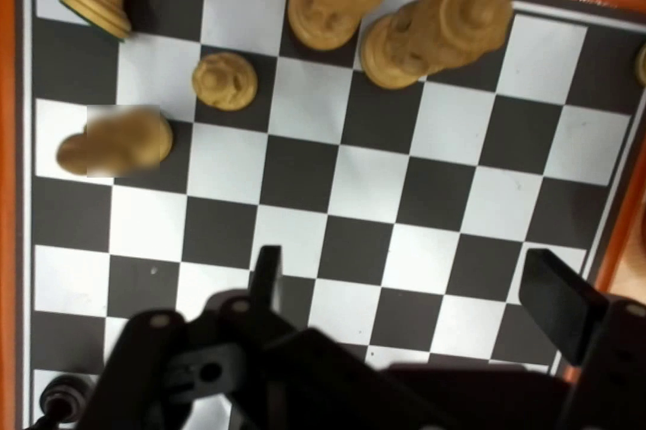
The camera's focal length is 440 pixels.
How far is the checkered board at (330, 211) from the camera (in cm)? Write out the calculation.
Actual size: about 33.8 cm
Opposite edges: (21, 211), (616, 211)
Size in the image = 616 - 21 = 595 px
Distance = focal length * actual size / size in the image = 440 * 33.8 / 595 = 25.0 cm
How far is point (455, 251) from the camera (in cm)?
26.0
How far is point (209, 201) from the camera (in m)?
0.245
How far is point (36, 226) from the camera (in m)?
0.243
